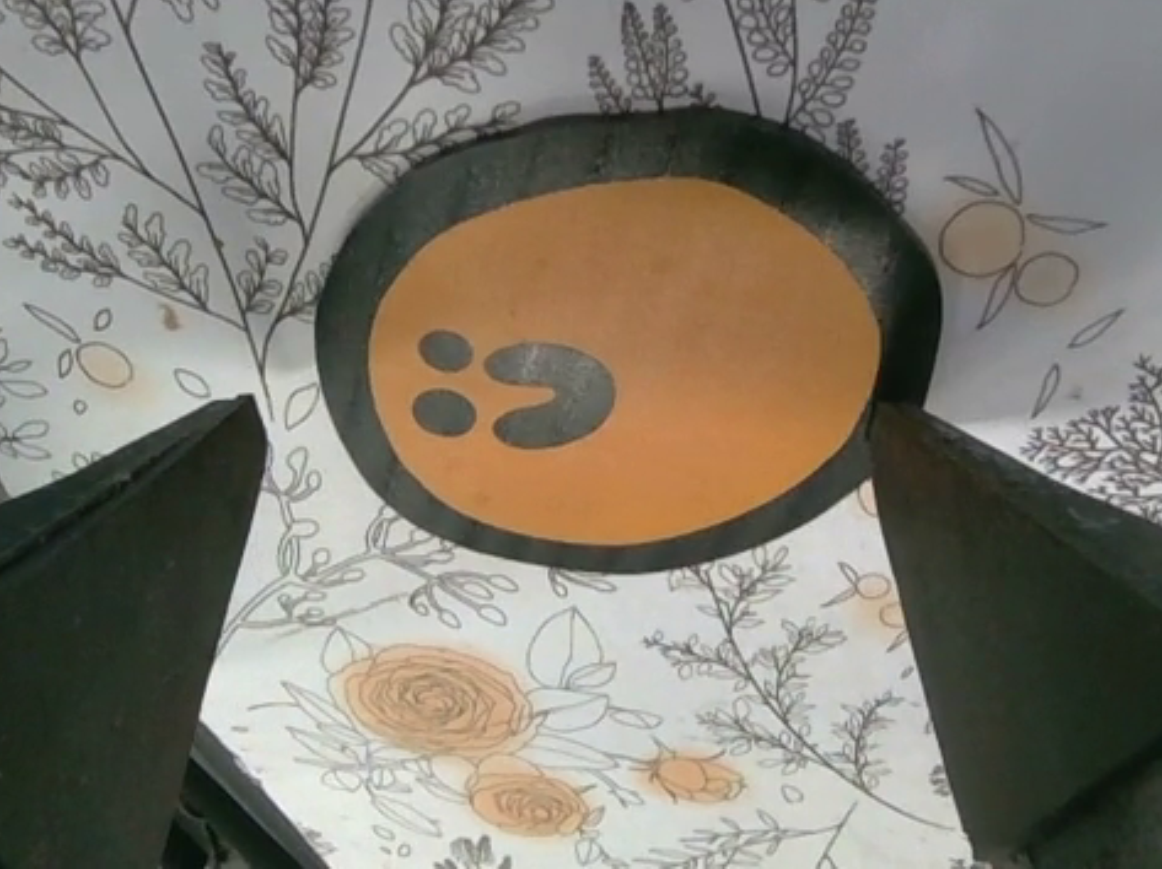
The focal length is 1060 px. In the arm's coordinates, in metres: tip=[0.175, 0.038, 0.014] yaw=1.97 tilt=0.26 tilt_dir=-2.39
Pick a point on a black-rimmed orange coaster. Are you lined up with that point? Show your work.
Black-rimmed orange coaster: at (635, 293)
Where the gripper would land: (566, 391)
Gap right in the image: about 0.010 m
Gap up in the image: about 0.019 m
Image right, in the arm's axes = (cos(yaw), sin(yaw)) = (cos(1.97), sin(1.97)) = (-0.389, 0.921)
Image up, in the arm's axes = (-sin(yaw), cos(yaw)) = (-0.921, -0.389)
Move = gap right * image right + gap up * image up = 0.010 * (-0.389, 0.921) + 0.019 * (-0.921, -0.389) = (-0.021, 0.002) m
Target = tip + move = (0.175, 0.038) + (-0.021, 0.002) = (0.154, 0.040) m
Distance to move = sqrt((-0.021)^2 + 0.002^2) = 0.021 m
Lined up (within 0.02 m)? 0.021 >= 0.02, so no
